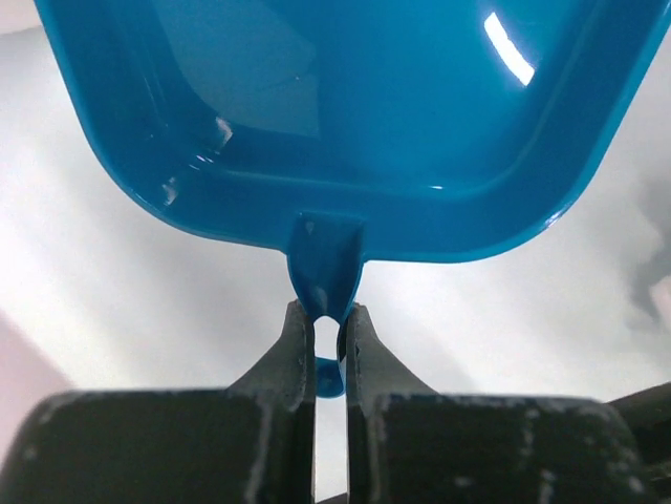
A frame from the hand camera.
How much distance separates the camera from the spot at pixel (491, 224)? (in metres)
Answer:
0.098
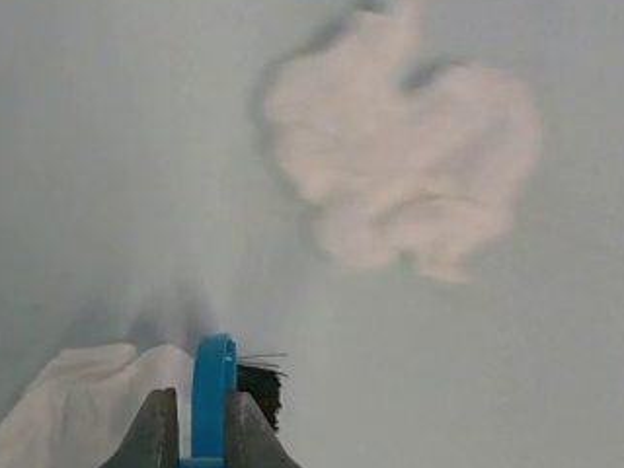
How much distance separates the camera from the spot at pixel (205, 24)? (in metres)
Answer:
0.280
